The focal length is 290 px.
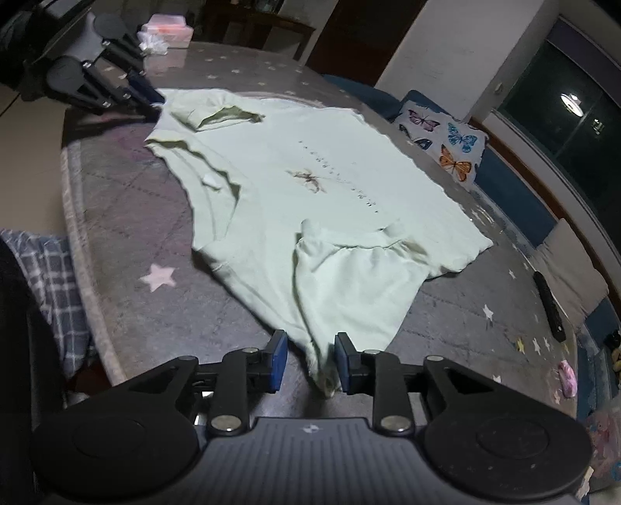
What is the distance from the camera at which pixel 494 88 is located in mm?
1569

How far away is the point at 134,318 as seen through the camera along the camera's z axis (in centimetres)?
14.3

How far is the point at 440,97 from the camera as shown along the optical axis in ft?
5.75

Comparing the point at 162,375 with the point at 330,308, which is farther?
the point at 330,308

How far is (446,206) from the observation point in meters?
0.44

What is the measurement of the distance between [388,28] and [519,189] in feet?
5.64

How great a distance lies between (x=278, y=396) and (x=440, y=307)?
0.19 metres

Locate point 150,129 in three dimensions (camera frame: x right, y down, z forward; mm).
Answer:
(-177, -153, 255)

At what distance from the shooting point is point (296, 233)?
23.7 cm

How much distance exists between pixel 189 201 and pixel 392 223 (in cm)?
21.4

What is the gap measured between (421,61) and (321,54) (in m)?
1.10

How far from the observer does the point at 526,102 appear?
1.73 m

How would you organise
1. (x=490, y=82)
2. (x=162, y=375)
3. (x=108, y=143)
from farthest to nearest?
(x=490, y=82) > (x=108, y=143) > (x=162, y=375)

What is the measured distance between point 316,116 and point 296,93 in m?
0.11

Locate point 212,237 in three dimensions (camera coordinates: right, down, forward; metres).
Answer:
(-0.072, -0.022, 0.200)

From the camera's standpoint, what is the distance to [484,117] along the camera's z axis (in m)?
1.96

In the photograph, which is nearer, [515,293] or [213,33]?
[515,293]

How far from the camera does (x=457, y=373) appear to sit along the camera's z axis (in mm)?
73

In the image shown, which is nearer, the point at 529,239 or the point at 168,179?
the point at 168,179

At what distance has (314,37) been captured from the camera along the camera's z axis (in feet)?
7.43

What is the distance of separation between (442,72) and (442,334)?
226.5 cm

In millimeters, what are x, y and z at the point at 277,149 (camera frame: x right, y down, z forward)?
(-40, -141, 323)

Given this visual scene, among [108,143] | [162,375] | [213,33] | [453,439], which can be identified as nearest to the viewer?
[453,439]
